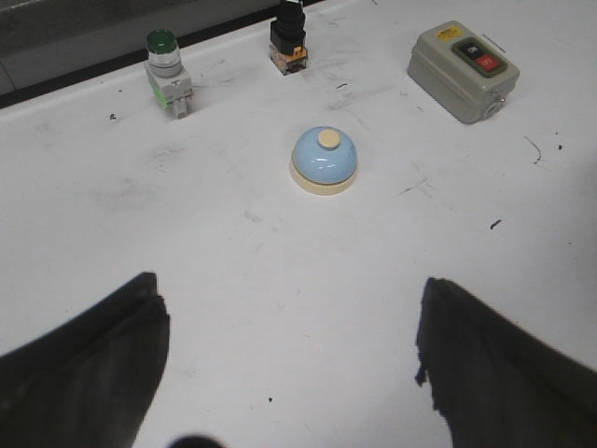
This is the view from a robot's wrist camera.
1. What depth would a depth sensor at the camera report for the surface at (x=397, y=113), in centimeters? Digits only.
47.8
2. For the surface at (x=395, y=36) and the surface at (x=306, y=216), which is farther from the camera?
surface at (x=395, y=36)
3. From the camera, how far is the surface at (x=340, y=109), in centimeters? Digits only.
47.6
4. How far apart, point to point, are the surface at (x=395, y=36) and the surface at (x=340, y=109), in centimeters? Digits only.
14.4
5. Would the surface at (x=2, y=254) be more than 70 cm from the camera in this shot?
nope
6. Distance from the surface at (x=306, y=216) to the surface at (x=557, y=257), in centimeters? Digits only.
22.0
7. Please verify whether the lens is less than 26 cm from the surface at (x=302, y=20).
nope
